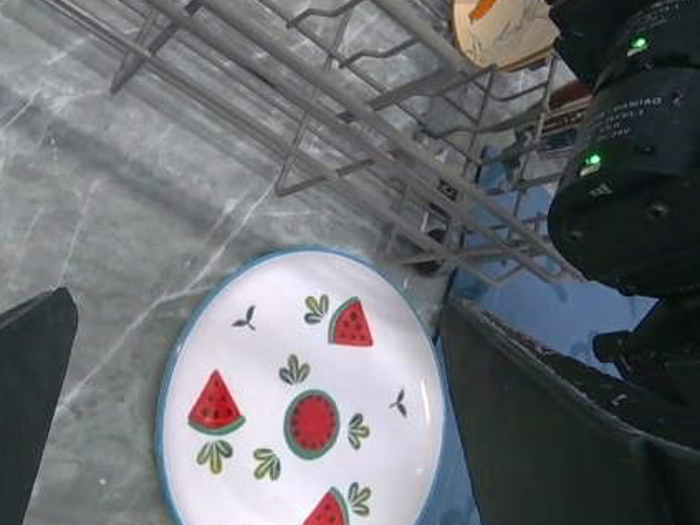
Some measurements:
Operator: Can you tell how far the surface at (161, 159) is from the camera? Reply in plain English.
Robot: The surface at (161, 159) lies at roughly 14.5 inches from the camera.
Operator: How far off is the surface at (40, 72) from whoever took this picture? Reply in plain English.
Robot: From the viewpoint of this photo, the surface at (40, 72) is 13.1 inches away.
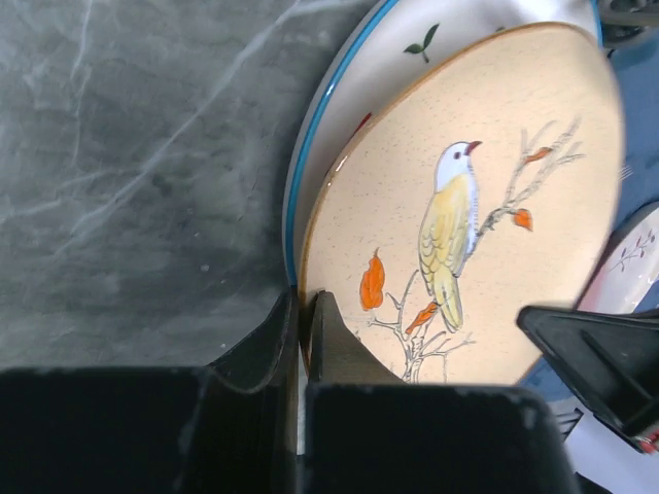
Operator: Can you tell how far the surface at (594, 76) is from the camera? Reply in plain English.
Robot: The surface at (594, 76) lies at roughly 7.3 inches from the camera.
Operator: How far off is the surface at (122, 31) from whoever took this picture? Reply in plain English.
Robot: From the viewpoint of this photo, the surface at (122, 31) is 4.5 inches away.
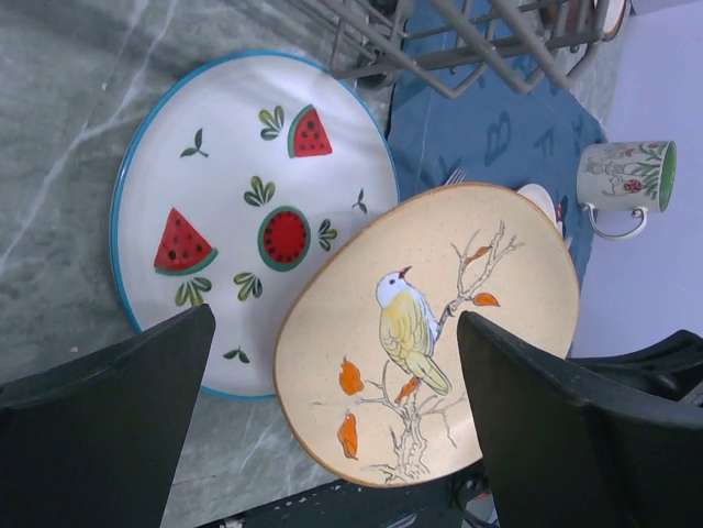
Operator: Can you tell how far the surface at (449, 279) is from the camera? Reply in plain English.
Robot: The surface at (449, 279) lies at roughly 10.2 inches from the camera.
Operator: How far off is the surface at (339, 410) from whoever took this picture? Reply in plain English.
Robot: From the viewpoint of this photo, the surface at (339, 410) is 10.1 inches away.
